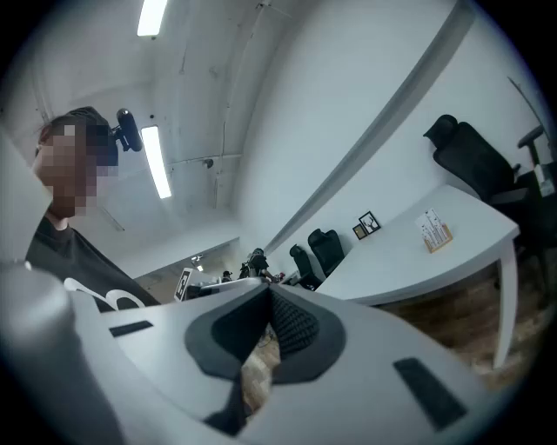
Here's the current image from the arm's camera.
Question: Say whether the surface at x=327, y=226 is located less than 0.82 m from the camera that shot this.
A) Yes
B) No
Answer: B

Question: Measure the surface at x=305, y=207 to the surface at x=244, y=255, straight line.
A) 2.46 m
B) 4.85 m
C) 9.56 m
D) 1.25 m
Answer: A

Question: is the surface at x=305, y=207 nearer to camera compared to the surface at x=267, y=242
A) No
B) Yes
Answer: B

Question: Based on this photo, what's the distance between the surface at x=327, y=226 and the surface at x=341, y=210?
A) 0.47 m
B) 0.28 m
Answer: B

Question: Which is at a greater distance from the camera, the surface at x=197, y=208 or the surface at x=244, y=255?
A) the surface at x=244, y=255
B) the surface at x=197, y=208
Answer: A

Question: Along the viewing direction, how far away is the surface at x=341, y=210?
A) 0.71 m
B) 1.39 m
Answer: B

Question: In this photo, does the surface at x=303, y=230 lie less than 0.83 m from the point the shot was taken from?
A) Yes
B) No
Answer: B

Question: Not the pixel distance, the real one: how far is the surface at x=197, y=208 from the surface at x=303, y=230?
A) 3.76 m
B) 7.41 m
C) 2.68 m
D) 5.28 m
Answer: C

